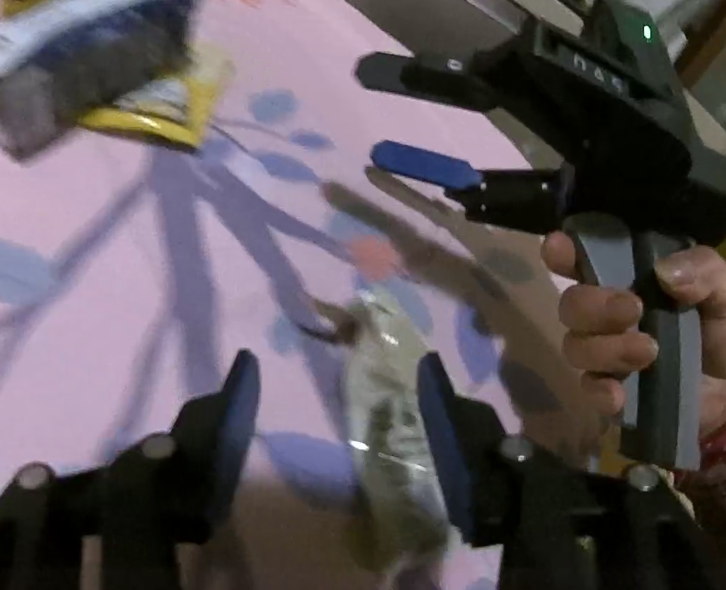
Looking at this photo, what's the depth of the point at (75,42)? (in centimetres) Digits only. 13.3
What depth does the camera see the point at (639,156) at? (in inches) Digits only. 5.1
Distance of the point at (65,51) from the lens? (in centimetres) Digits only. 12.9
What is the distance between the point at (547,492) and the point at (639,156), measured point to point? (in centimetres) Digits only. 12.6
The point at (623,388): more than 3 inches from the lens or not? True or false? True
